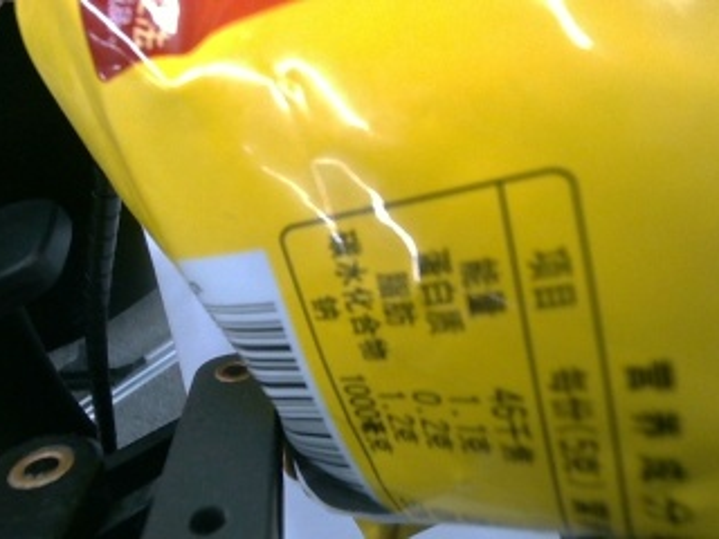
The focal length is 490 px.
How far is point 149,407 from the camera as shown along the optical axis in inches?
48.75

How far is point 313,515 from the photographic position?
0.597ft

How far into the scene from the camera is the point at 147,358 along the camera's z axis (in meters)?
1.347

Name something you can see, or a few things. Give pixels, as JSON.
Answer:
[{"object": "pouch", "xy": [506, 225]}]

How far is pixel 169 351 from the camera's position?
1.334m

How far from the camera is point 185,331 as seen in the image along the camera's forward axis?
0.280 meters

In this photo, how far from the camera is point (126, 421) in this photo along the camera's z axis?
123.4cm
